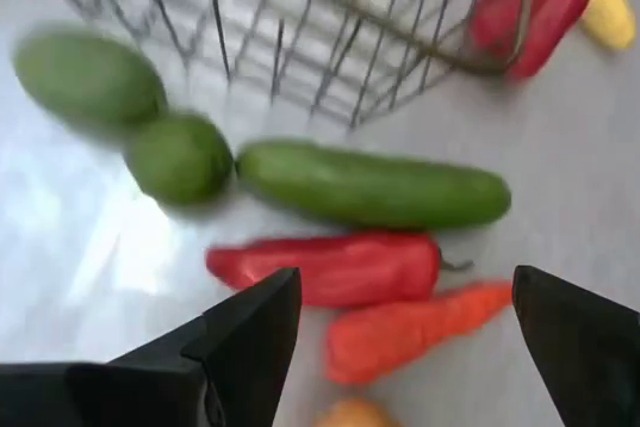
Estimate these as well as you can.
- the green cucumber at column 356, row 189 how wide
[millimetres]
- 38 mm
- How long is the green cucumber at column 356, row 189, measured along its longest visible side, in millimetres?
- 155 mm
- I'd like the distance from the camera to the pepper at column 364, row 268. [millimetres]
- 197 mm
